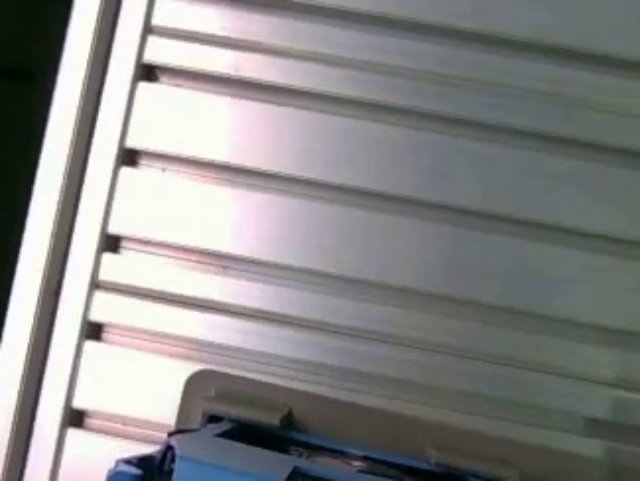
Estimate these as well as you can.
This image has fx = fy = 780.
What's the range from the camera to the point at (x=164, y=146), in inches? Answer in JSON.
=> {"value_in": 14.1}
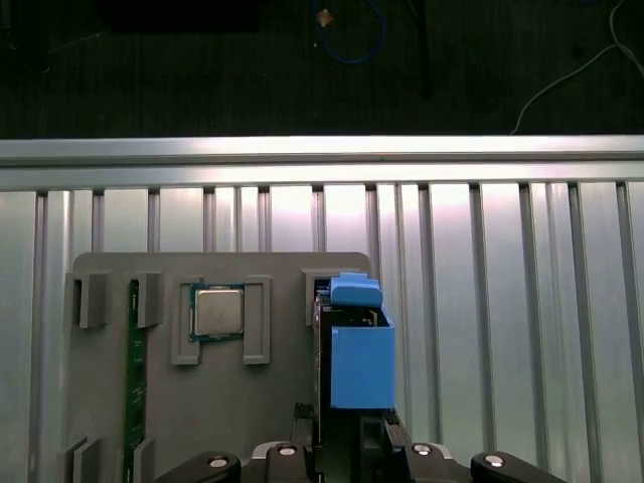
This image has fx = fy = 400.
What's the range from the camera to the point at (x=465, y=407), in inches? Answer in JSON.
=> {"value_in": 11.4}
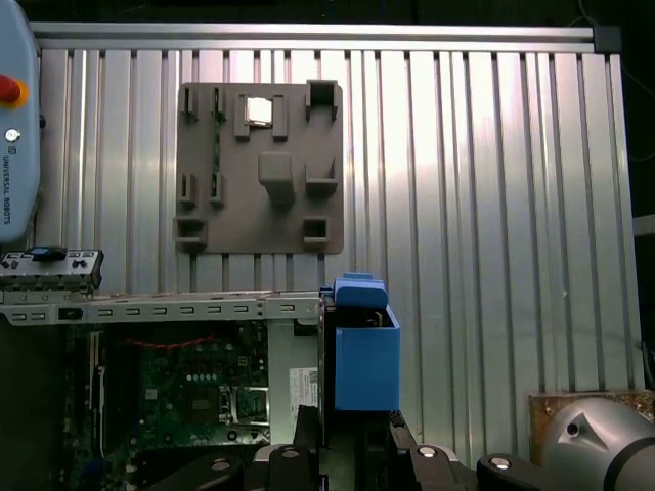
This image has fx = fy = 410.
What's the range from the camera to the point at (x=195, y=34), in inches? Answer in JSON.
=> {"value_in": 20.6}
